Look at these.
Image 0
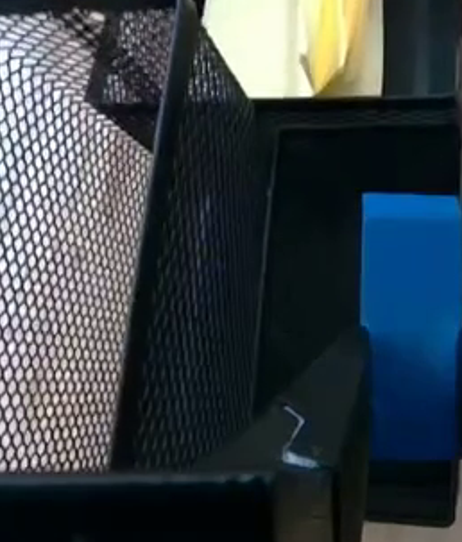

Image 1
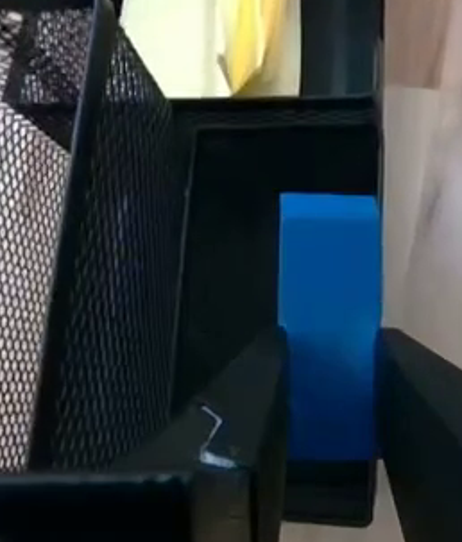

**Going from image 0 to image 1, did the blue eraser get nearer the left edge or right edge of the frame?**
left edge

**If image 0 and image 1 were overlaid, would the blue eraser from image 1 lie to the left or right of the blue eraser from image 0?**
left

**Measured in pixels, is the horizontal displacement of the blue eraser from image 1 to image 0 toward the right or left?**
right

